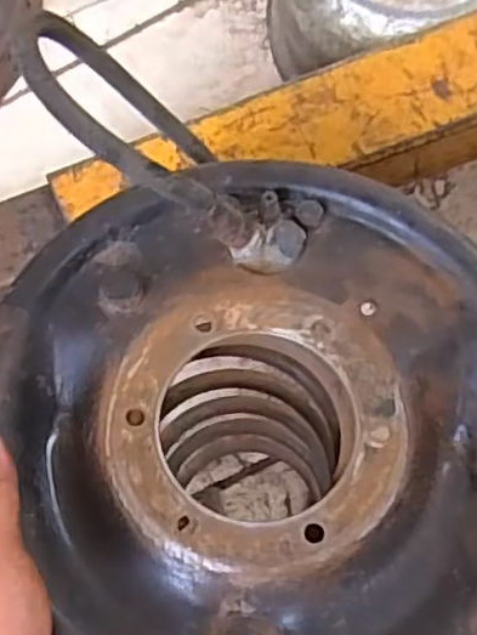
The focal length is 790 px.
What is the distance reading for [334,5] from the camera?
0.597m

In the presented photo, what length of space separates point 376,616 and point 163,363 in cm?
15.2

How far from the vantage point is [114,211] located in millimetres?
404

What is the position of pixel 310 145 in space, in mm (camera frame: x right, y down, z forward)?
(45, -108, 529)

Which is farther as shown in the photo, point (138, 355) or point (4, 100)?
point (4, 100)

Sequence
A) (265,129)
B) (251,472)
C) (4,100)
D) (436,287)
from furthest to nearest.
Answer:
(4,100) → (251,472) → (265,129) → (436,287)

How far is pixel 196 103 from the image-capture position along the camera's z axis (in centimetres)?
71.5

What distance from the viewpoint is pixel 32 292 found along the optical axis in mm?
384

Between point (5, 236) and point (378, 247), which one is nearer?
point (378, 247)

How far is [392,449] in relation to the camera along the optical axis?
36.0 cm

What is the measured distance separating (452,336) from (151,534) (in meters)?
0.168

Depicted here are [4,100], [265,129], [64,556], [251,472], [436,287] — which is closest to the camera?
[64,556]

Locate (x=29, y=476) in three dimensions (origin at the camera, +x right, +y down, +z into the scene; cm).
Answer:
(-9.9, 7.5, 36.2)

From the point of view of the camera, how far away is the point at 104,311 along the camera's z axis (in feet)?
1.267

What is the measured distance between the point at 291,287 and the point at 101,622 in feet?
0.597

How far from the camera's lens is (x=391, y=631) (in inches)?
12.96

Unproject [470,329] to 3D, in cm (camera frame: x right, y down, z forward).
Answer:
(10.9, 0.7, 38.1)

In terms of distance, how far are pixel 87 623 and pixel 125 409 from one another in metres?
0.099

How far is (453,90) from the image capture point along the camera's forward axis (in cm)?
52.6

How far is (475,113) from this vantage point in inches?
20.56

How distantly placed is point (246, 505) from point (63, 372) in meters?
0.315

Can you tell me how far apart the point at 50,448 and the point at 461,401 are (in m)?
0.197
